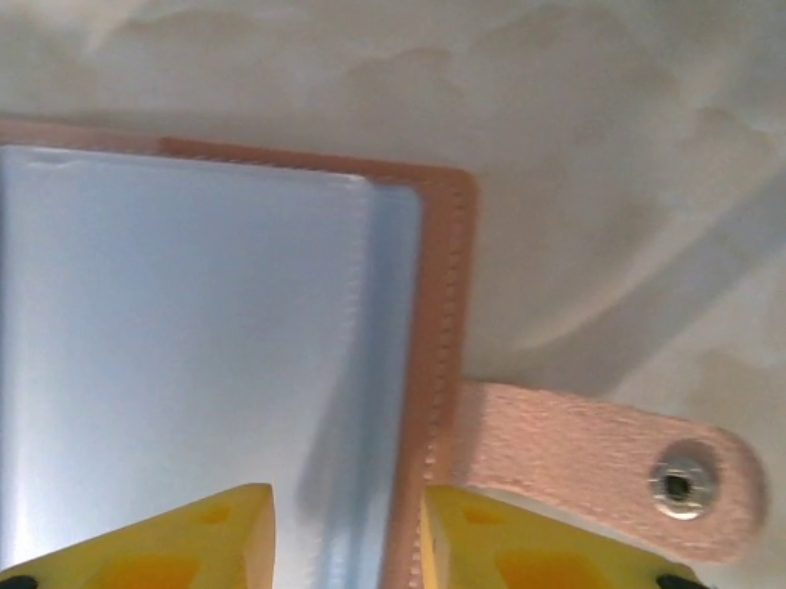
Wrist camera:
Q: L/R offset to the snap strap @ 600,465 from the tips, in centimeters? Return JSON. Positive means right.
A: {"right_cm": 4.5}
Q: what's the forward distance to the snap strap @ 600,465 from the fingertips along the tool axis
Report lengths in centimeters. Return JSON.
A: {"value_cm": 1.5}
